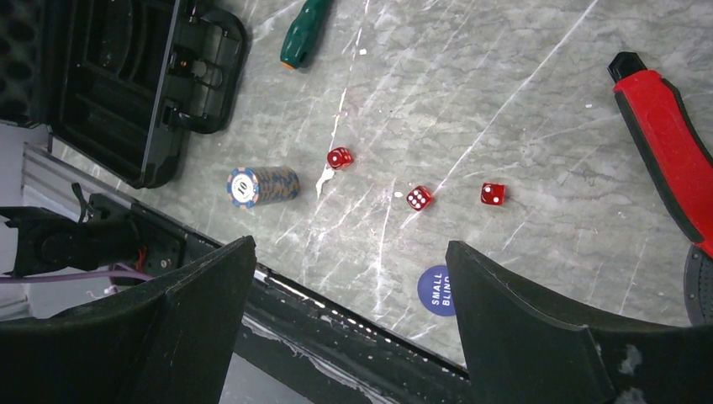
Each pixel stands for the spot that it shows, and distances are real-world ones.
**Question:** So how far is the spot at pixel [194, 88] from the spot at pixel [393, 130]? A rough figure will do.
**Answer:** 10 inches

**Question:** So how far is the spot at pixel [335, 236] from the spot at pixel [49, 301]? A rough figure will do.
**Answer:** 24 inches

**Question:** So how far is the spot at pixel [184, 285] from the spot at pixel [632, 156]? A rough figure will do.
**Answer:** 12 inches

